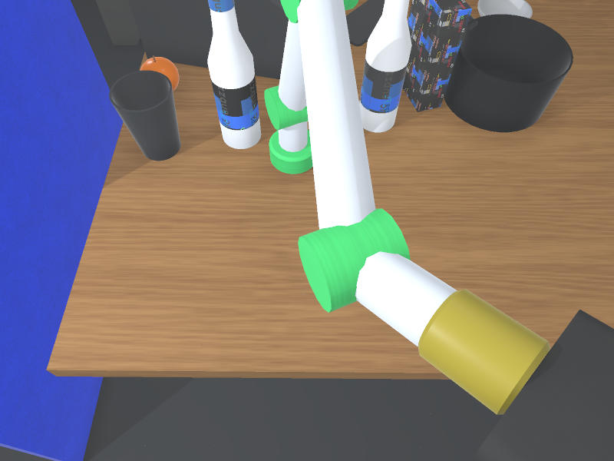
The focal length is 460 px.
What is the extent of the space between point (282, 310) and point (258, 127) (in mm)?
288

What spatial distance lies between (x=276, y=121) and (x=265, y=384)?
99.0 cm

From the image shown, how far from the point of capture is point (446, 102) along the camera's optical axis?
767mm

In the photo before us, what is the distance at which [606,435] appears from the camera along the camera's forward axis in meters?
0.214

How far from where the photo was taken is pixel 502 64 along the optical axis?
2.657 ft

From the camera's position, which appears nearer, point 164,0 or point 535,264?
point 535,264

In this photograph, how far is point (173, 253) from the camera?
608 mm

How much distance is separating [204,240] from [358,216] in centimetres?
35.8

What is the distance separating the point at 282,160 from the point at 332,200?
1.175ft

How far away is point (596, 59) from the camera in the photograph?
32.73 inches

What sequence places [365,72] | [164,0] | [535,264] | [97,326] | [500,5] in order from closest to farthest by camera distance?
[97,326] < [535,264] < [365,72] < [164,0] < [500,5]

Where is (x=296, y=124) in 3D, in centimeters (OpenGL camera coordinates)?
(-1.4, 14.1, -61.5)

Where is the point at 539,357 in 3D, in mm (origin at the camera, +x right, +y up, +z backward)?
(118, -65, -235)

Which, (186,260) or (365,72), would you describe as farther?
(365,72)

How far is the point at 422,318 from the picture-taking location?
0.868 ft

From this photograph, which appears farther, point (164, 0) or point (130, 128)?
point (164, 0)

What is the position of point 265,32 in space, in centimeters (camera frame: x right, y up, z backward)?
(-6.4, 31.0, -72.6)

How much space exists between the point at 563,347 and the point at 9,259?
1.023m

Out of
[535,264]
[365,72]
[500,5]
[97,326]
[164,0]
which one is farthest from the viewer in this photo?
[500,5]

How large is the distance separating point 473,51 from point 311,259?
651 millimetres

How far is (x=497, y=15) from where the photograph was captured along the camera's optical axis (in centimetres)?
74.1

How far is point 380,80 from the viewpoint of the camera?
646 mm

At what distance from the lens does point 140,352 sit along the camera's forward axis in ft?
1.760
